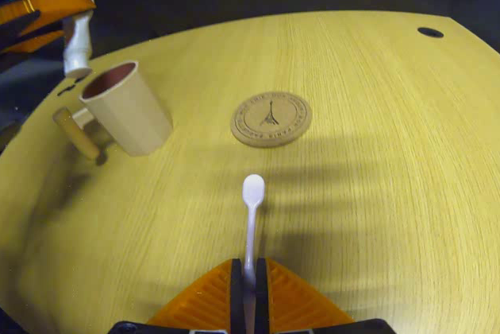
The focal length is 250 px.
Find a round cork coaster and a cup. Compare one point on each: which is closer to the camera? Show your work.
Round cork coaster: pixel (271, 122), depth ≈ 26.0 cm
Cup: pixel (119, 99), depth ≈ 22.9 cm
Compare the depths: 22.9 < 26.0
Answer: cup
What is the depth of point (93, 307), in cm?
16.4
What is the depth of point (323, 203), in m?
0.186
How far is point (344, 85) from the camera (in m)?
0.275
